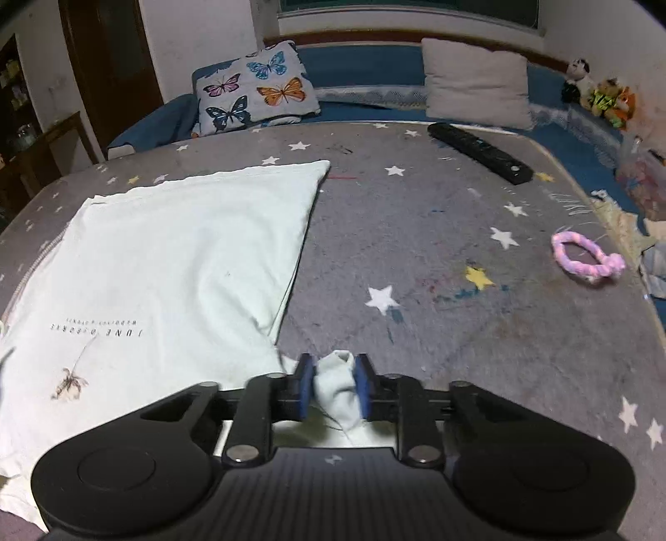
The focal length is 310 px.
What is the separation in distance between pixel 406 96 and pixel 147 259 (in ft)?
5.412

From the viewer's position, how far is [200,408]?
0.237ft

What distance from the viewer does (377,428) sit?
5.25 inches

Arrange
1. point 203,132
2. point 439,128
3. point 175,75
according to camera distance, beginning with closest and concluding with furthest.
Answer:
1. point 439,128
2. point 203,132
3. point 175,75

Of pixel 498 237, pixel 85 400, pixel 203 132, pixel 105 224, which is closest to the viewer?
pixel 85 400

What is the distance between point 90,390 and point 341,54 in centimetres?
179.1

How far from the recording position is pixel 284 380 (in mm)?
99

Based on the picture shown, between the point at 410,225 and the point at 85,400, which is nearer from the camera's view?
the point at 85,400

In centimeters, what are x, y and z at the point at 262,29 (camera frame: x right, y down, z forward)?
(-45.6, -166.9, 143.4)

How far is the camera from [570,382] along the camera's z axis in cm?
14.7

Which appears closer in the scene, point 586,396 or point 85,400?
point 586,396

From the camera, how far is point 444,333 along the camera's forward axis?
184 mm

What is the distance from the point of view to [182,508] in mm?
37

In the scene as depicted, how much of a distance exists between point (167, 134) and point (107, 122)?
1.208 m

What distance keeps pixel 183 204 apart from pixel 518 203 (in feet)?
1.201

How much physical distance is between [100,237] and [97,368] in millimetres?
207

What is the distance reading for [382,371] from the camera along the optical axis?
17.2cm

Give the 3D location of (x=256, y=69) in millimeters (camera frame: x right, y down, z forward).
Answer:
(-393, -1132, 1269)

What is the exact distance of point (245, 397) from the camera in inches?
3.23

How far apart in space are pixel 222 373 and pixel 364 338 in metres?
0.089

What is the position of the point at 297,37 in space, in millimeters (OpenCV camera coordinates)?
(-233, -1658, 1532)

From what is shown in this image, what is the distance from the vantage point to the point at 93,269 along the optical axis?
0.266 metres
